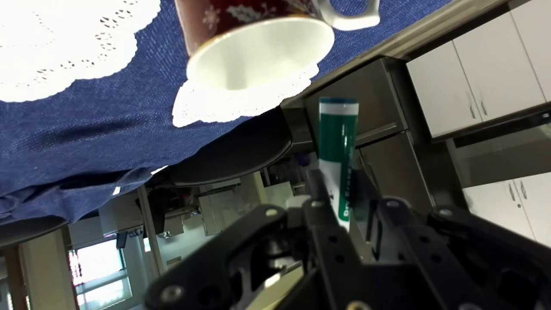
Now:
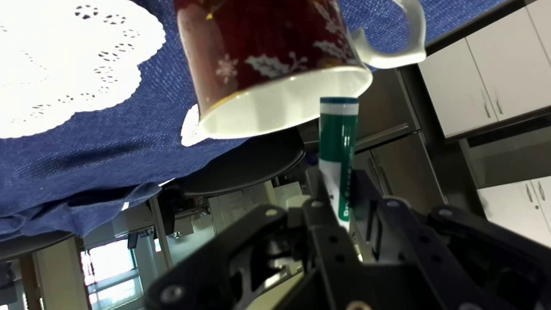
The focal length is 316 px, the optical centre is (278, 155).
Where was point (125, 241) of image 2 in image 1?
[113, 241]
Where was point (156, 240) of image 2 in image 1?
[145, 240]
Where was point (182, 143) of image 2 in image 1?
[174, 123]
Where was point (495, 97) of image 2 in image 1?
[480, 98]
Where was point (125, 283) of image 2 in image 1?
[114, 284]
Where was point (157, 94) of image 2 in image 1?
[151, 67]
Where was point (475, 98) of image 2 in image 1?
[460, 99]
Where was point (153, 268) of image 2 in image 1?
[142, 269]
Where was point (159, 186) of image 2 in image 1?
[150, 173]
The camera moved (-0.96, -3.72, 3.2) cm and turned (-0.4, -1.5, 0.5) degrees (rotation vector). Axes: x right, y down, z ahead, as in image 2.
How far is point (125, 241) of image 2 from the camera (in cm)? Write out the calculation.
In image 1: (113, 241)
Lens distortion: small
Without the rotation = (113, 241) rotated by (0.4, 1.5, -0.5) degrees = (124, 239)
Shift in y = 239 - 241 = -2 px, too small to triangulate
Estimated depth: about 589.3 cm
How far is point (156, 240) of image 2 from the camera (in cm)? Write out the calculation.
In image 1: (145, 240)
Lens distortion: small
Without the rotation = (145, 240) rotated by (0.4, 1.5, -0.5) degrees = (156, 238)
Shift in y = 238 - 240 = -2 px, too small to triangulate
Estimated depth: about 586.0 cm
